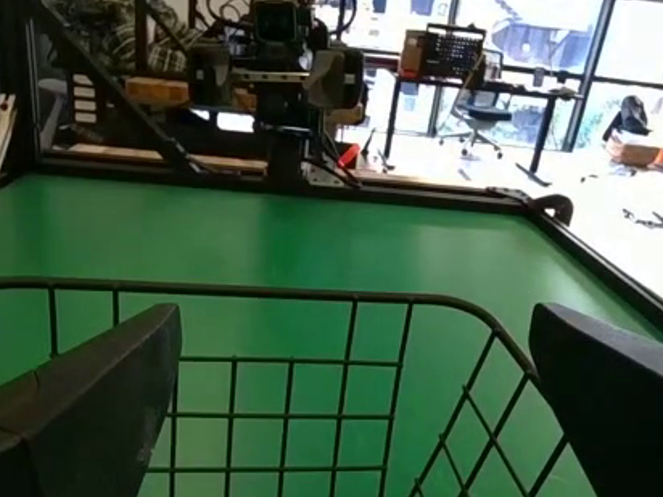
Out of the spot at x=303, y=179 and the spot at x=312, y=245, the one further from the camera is the spot at x=303, y=179.
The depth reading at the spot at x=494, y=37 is 158.3 inches.
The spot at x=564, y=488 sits 11.7 inches from the camera.
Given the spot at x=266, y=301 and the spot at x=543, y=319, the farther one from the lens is the spot at x=266, y=301.
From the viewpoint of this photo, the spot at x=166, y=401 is 3.9 inches away.
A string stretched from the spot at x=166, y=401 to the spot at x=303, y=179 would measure 26.4 inches.
